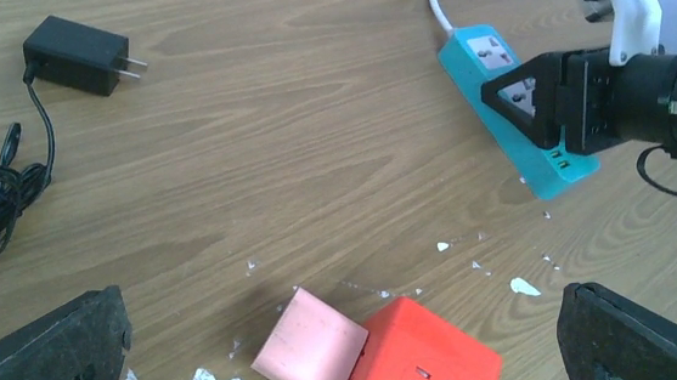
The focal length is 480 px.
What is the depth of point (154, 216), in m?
0.271
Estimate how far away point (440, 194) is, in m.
0.345
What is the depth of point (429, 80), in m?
0.410
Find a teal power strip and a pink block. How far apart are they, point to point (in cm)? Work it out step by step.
Teal power strip: pixel (475, 56), depth ≈ 39.8 cm
Pink block: pixel (310, 353), depth ≈ 22.2 cm
Difference across the image ≈ 21.4 cm
Depth difference = 39.8 − 22.2 = 17.6 cm
Total distance = √(difference across the image² + depth difference²) = √(21.4² + 17.6²) = 27.7 cm
